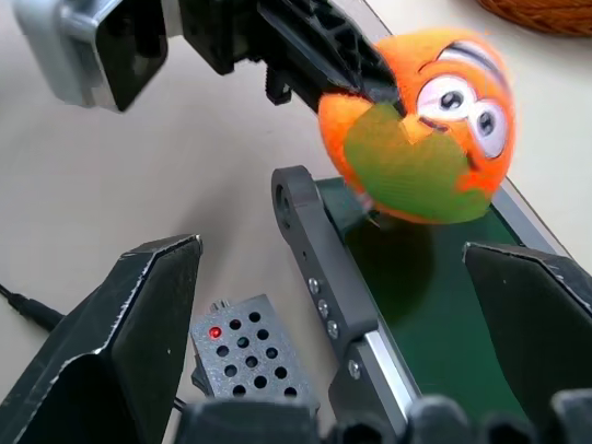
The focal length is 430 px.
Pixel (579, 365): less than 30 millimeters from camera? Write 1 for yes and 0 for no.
0
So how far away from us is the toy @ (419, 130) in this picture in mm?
roughly 140 millimeters
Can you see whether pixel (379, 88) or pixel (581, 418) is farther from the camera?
pixel (379, 88)
